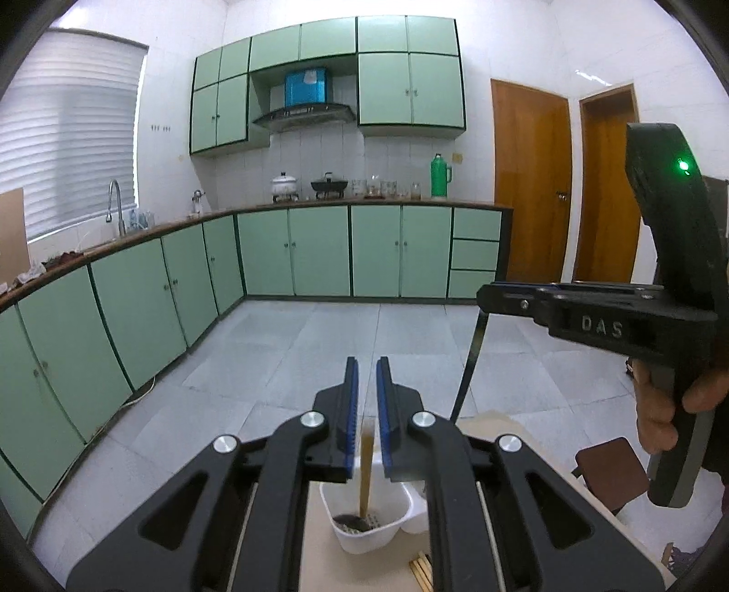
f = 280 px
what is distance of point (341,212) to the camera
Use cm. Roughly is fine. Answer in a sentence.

Seen from the camera, point (341,212) lies at a depth of 199 centimetres.

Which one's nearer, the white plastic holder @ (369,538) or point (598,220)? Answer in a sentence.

Between the white plastic holder @ (369,538) and point (598,220), the one more in the foreground is the white plastic holder @ (369,538).

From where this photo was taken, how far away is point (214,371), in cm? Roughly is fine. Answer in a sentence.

Seen from the camera, point (214,371) lies at a depth of 137 centimetres.

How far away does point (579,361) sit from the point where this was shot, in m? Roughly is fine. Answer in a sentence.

The range from the camera to point (579,361) is 1.34 metres.

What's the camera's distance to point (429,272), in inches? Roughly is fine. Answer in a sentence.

From where the picture was taken, point (429,272) is about 82 inches away.

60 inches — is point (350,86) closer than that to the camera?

nope

